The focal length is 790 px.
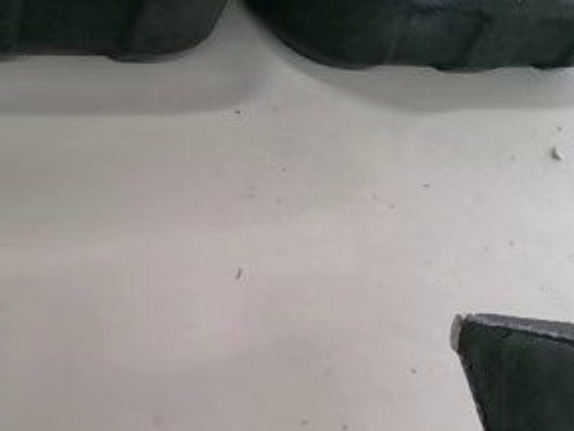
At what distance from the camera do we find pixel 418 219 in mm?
197

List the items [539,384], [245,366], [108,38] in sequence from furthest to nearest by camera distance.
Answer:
[108,38], [245,366], [539,384]

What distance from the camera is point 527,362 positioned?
91 millimetres

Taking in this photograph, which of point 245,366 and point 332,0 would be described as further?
point 332,0

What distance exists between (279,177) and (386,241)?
0.029 metres

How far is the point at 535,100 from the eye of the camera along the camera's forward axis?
26.2 centimetres

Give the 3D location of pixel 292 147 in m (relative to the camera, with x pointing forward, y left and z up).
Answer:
(0.197, -0.001, 0.016)

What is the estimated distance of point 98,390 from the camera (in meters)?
0.130

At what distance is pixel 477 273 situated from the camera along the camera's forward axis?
19.2cm

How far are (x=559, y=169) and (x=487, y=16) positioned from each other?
0.155 feet

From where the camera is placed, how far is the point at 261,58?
8.55 inches

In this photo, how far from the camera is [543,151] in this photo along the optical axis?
9.52 inches

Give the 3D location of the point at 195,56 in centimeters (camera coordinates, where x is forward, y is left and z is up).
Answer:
(20.6, 2.4, 4.1)

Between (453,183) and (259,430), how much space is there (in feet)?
0.329

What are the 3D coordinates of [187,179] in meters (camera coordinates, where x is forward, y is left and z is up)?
(0.174, 0.022, 0.008)

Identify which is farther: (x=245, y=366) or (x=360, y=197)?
(x=360, y=197)

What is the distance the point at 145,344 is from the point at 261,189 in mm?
54

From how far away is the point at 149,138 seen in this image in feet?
0.583

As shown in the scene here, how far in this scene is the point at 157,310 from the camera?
147 mm

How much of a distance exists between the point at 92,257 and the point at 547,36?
0.168 metres

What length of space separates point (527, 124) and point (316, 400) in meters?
0.136

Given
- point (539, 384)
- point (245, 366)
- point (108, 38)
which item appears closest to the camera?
point (539, 384)
